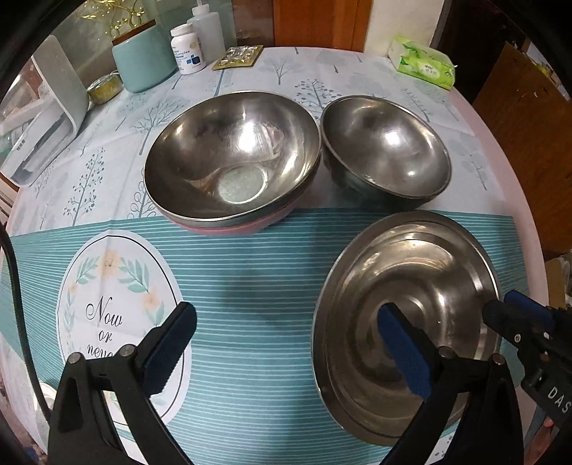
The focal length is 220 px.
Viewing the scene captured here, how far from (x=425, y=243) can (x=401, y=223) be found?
29 mm

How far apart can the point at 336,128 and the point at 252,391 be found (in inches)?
8.03

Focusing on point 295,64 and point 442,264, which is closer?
point 442,264

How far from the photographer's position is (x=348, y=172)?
12.8 centimetres

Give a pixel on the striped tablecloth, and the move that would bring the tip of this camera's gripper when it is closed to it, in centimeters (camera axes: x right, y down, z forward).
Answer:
(250, 286), offset (-2.5, -0.3, 2.7)

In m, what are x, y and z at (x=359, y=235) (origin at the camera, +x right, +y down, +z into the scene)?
(0.041, -0.004, 0.116)

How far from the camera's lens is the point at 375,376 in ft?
0.409

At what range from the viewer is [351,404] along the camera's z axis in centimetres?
9.4

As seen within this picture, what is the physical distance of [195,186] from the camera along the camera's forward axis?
149 mm

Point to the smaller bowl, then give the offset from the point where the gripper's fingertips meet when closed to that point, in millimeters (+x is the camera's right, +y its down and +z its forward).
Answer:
(385, 146), offset (86, -116, 29)

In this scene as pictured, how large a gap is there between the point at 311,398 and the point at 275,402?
0.085 feet

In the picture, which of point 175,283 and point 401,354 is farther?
point 175,283

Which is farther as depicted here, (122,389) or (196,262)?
(196,262)

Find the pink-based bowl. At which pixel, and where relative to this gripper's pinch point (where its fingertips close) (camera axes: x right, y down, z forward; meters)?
(232, 157), offset (-0.040, -0.100, 0.027)

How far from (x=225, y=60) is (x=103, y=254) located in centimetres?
35.8

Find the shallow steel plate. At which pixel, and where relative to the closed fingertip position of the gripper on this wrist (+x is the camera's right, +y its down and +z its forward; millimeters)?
[422, 286], offset (105, -2, 11)

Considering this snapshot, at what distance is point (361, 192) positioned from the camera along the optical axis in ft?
0.449

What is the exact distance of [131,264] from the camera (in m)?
0.163

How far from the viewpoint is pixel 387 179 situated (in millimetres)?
156

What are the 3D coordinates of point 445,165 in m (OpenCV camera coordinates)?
(0.126, -0.060, 0.131)

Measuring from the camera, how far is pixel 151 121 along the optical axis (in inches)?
9.13
